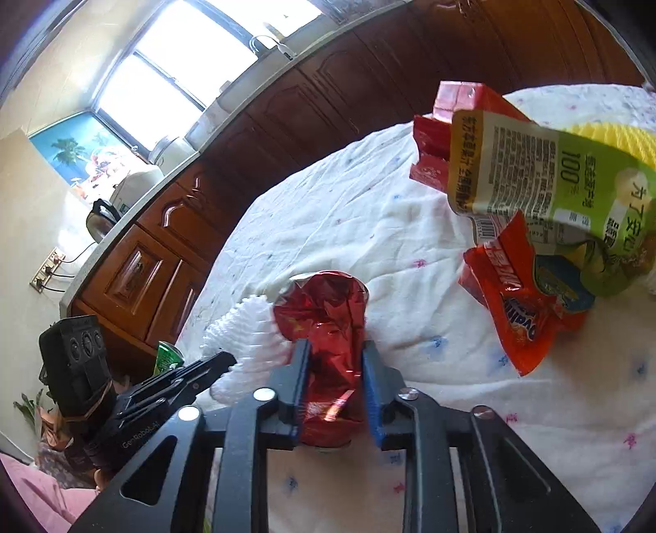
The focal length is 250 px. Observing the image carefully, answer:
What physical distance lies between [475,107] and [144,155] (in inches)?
92.75

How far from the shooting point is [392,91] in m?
0.978

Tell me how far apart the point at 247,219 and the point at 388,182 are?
38.9cm

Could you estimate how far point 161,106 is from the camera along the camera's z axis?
1.335 meters

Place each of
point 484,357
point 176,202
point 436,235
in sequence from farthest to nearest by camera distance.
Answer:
point 176,202
point 436,235
point 484,357

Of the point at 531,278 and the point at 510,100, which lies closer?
the point at 531,278

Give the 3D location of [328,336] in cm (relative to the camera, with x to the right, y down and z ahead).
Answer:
(-0.2, 2.7, 12.1)

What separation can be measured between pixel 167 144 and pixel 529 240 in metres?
1.719

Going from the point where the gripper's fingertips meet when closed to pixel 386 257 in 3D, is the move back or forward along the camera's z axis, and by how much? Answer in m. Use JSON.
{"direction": "forward", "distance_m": 0.046}

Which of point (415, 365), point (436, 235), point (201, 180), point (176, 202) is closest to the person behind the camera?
point (415, 365)

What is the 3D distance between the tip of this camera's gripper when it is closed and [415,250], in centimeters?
8.4

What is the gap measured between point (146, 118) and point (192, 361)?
2267 mm

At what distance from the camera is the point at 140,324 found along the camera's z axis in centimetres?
52.8

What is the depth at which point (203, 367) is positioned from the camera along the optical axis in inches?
6.41

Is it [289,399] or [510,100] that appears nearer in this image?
[289,399]

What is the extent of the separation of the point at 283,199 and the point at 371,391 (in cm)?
40.1

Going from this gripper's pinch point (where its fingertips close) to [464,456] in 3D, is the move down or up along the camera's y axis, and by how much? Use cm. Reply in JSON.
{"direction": "down", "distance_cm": 1.8}

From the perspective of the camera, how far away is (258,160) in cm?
122.5

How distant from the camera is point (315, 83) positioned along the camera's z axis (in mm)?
954

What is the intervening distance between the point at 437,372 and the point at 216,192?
1.304 m

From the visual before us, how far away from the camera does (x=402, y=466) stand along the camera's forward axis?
0.299 feet

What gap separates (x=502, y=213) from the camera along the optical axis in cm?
9.0

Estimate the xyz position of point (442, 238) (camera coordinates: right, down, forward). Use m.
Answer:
(0.070, -0.027, 0.149)

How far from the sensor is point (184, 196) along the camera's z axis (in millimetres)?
894

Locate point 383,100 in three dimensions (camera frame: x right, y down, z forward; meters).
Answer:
(0.255, -0.907, 1.018)

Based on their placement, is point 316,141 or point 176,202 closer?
point 176,202

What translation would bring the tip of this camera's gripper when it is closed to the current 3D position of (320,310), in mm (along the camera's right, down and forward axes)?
(-8, -21, 3)
